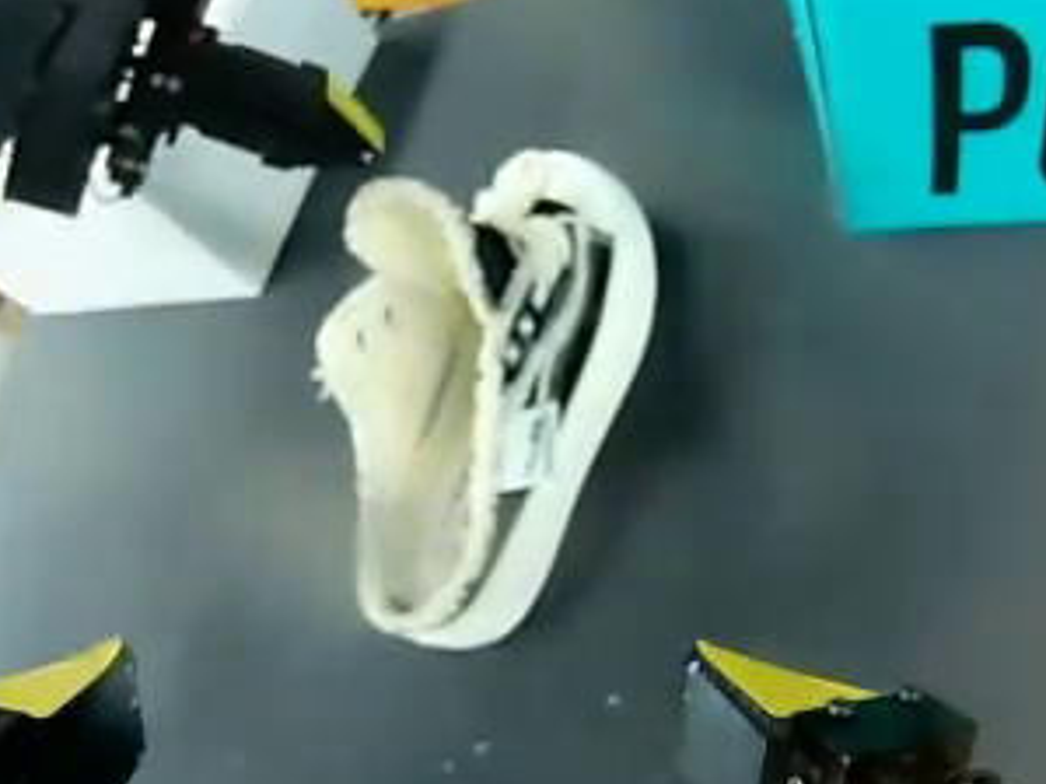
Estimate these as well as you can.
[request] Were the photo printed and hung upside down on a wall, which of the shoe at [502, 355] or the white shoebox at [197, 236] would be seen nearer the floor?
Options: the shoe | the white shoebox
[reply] the white shoebox
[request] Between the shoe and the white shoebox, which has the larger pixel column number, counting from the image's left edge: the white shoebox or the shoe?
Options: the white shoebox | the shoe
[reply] the shoe
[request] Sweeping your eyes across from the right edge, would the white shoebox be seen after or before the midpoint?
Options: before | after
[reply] after
